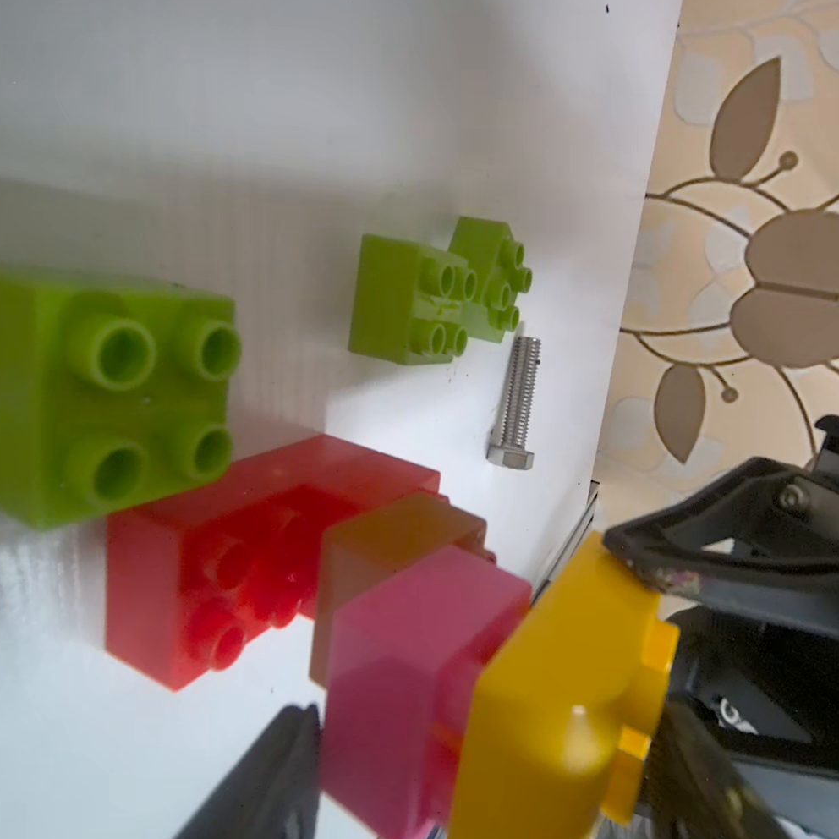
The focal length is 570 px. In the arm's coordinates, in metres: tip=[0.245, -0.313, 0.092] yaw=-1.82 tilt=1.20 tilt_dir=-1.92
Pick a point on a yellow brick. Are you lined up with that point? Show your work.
Yellow brick: at (556, 717)
Going straight down, the gripper lands at: (241, 636)
Offset right in the image ≈ -0.005 m (measured parallel to the ground, though from here the point appears right of the landing spot)
Offset up in the image ≈ 0.019 m (measured parallel to the ground, though from here the point appears below the landing spot)
Image right, in the arm's axes = (cos(yaw), sin(yaw)) = (cos(-1.82), sin(-1.82)) = (-0.247, -0.969)
Image up, in the arm's axes = (-sin(yaw), cos(yaw)) = (0.969, -0.247)
Move = offset right × image right + offset up × image up = -0.005 × (-0.247, -0.969) + 0.019 × (0.969, -0.247) = (0.020, 0.000) m
Goal = tip + move = (0.245, -0.313) + (0.020, 0.000) = (0.265, -0.313) m
Distance to move = √(0.020² + 0.000²) = 0.02000 m
Lined up (within 0.02 m)? 0.02000 ≥ 0.02, so no
